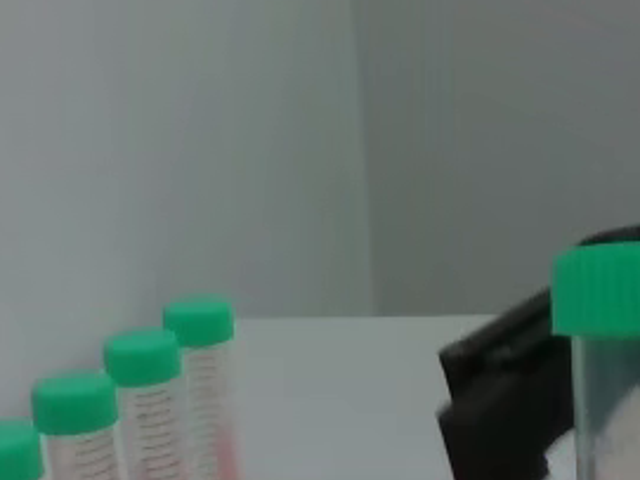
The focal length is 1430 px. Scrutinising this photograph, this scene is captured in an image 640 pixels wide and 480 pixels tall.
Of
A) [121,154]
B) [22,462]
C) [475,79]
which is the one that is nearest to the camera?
[22,462]

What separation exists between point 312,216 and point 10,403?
0.392 meters

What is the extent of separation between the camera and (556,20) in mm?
1053

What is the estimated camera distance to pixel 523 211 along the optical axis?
110.3 centimetres

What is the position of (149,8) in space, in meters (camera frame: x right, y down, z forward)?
(-0.095, -0.130, 0.808)

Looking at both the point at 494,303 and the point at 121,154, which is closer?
the point at 121,154

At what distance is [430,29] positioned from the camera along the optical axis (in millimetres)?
1086

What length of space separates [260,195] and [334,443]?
342mm

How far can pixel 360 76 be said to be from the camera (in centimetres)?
111.8

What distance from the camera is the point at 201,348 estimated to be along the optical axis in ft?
1.335

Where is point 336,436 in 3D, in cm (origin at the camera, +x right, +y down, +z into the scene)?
(0.8, 8.9, 65.1)

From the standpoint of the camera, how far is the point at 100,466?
354 millimetres

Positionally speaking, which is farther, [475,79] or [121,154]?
[475,79]

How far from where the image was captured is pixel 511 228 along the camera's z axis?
111.1cm

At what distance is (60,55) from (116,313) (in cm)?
14.7

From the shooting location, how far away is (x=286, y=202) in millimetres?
1002

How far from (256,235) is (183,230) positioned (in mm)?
106

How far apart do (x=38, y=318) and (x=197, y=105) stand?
8.12 inches

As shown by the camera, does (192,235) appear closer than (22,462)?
No

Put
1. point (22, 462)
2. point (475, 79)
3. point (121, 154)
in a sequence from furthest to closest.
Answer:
point (475, 79)
point (121, 154)
point (22, 462)

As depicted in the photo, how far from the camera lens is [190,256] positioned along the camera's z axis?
86.5cm

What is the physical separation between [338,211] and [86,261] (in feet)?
1.209

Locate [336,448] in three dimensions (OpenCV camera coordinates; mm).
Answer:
(7, 92, 635)
